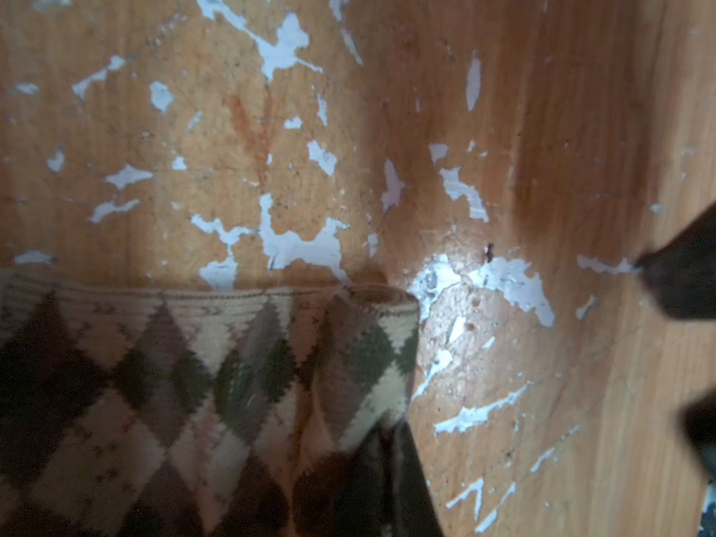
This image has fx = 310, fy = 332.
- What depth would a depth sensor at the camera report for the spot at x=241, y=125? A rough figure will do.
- Estimated at 4in.
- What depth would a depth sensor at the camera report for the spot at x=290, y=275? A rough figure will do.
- Estimated at 4in.
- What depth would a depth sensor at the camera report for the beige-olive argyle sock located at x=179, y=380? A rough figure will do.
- Estimated at 3in.
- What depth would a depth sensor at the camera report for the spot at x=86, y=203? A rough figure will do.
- Estimated at 3in.
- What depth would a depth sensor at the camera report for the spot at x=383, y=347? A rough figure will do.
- Estimated at 3in.
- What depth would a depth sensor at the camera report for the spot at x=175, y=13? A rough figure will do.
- Estimated at 3in.
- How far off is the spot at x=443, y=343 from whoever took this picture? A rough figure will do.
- Looks like 4in.
